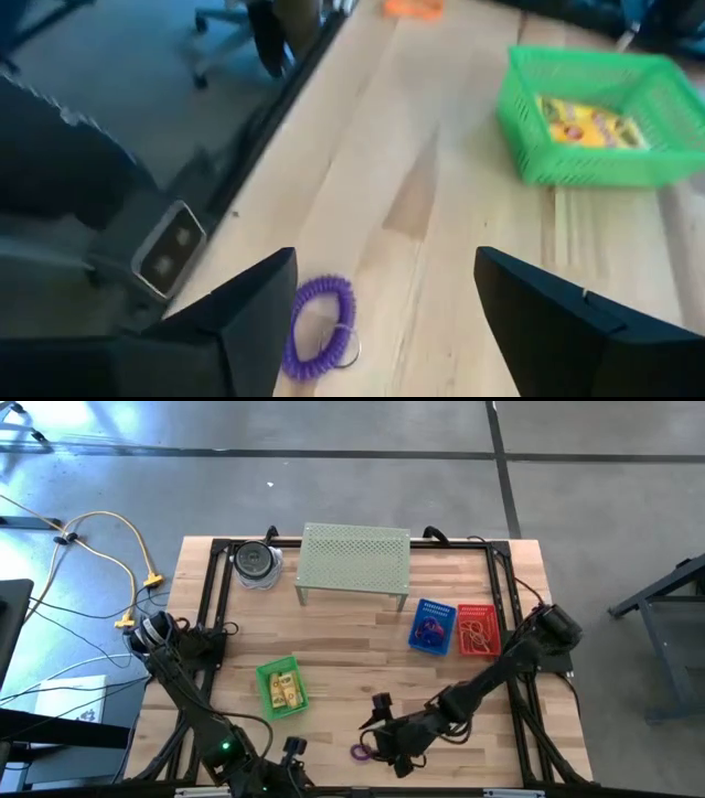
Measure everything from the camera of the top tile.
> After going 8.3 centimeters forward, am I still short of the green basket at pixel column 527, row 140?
yep
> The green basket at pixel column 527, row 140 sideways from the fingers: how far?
right: 0.119 meters
